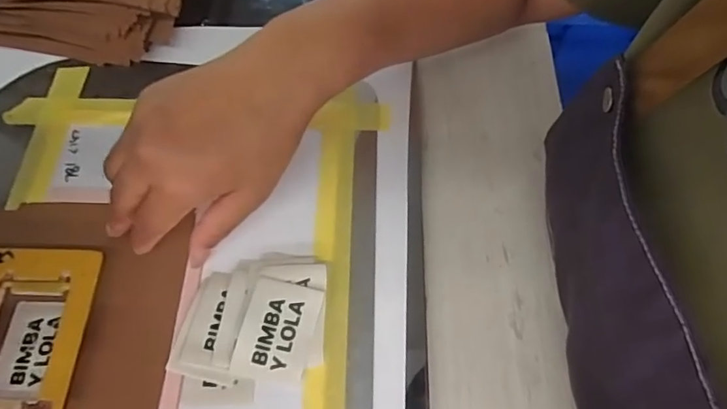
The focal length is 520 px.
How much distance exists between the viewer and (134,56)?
1.312ft

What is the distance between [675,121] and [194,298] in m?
0.28

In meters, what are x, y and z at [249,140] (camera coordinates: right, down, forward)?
(-0.062, -0.035, 0.283)

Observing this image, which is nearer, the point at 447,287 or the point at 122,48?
the point at 447,287

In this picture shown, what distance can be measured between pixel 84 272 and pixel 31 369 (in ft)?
0.20

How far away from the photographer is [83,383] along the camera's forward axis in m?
0.31

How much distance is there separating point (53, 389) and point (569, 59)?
20.86 inches

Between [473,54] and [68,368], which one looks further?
[473,54]

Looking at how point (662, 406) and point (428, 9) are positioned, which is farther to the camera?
point (428, 9)

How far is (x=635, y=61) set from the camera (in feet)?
0.79

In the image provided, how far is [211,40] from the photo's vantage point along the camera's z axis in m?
0.42

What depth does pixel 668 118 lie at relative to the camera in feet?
0.72

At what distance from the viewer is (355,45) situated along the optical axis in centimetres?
29.4

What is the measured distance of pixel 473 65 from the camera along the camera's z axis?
418mm

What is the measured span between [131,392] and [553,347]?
0.25 meters

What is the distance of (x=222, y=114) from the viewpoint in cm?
27.2

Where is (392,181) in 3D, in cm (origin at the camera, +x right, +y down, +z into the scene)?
(2.0, -1.6, 35.8)

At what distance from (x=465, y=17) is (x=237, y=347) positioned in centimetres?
25.7

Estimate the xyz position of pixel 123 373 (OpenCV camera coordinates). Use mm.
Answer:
(-141, 99, 311)

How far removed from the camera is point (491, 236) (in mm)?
357

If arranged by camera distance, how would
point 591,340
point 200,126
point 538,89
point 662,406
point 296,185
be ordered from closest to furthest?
point 662,406 < point 591,340 < point 200,126 < point 296,185 < point 538,89

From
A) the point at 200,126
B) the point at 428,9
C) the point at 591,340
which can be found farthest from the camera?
the point at 428,9

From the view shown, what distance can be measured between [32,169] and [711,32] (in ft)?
1.36
